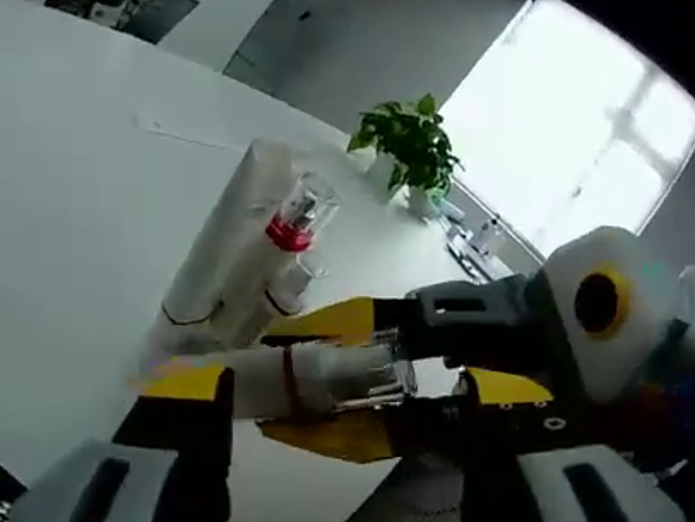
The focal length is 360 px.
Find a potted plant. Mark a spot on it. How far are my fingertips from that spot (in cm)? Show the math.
Where the fingertips would meet: pixel (341, 350), depth ~ 12.4 cm
Potted plant: pixel (408, 137), depth ~ 118.2 cm
Forward = object depth - fingertip depth = 118.2 - 12.4 = 105.8 cm
Right of the fingertips ~ 20.2 cm
Down from the fingertips ~ -29.6 cm
Total distance = sqrt(forward**2 + right**2 + down**2) = sqrt(105.8**2 + 20.2**2 + (-29.6)**2) = 111.7 cm
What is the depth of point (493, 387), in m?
0.090
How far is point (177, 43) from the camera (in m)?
2.461
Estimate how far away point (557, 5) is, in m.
2.230
